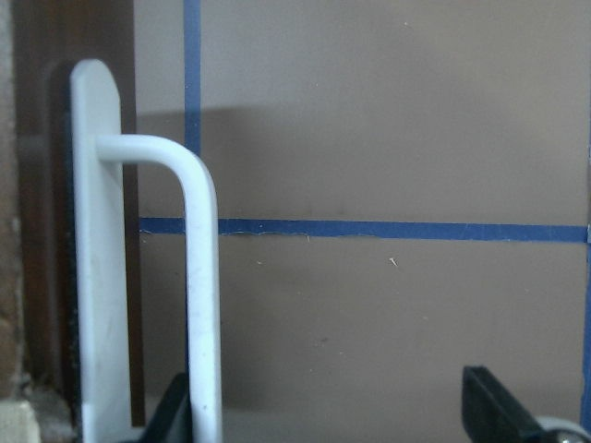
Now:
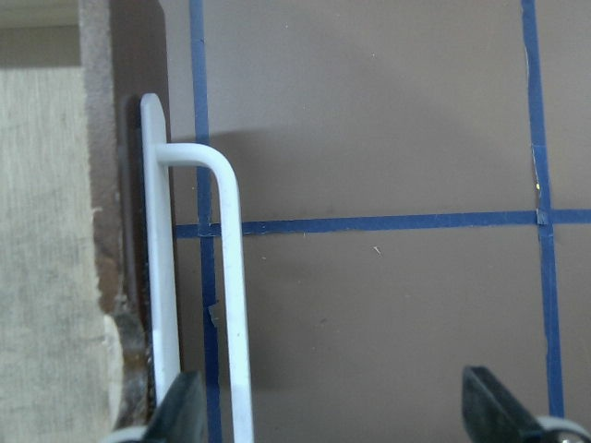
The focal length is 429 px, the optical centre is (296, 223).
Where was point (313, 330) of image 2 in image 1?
[312, 350]
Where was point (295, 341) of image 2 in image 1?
[290, 361]
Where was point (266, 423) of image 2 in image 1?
out of view
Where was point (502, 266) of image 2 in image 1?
[541, 289]
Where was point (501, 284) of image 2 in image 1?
[537, 311]
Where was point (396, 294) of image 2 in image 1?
[412, 315]
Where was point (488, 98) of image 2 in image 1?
[542, 85]
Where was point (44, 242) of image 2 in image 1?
out of view
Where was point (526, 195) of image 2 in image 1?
[578, 207]
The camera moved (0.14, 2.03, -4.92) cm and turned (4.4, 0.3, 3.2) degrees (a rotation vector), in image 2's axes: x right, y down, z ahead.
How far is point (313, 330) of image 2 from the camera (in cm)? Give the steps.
Same point in image 1: (312, 350)
Lens distortion: small
Without the rotation = (312, 350) rotated by (-4.4, -0.3, -3.2) degrees = (318, 386)
Shift in y = 386 - 330 = 56 px
Pixels from centre = 386 - 223 = 163 px
Depth = (focal length × move down - pixels from centre × move ahead) / shift = (429 × 2.03 - 163 × (-4.92)) / 56 = (870.87 - (-801.96)) / 56 = 1672.83 / 56 = 29.9 cm
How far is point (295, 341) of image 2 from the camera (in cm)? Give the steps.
Same point in image 1: (290, 361)
Lens distortion: small
Without the rotation = (290, 361) rotated by (-4.4, -0.3, -3.2) degrees = (296, 399)
Shift in y = 399 - 341 = 58 px
Pixels from centre = 399 - 223 = 176 px
Depth = (focal length × move down - pixels from centre × move ahead) / shift = (429 × 2.03 - 176 × (-4.92)) / 58 = (870.87 - (-865.92)) / 58 = 1736.79 / 58 = 29.9 cm
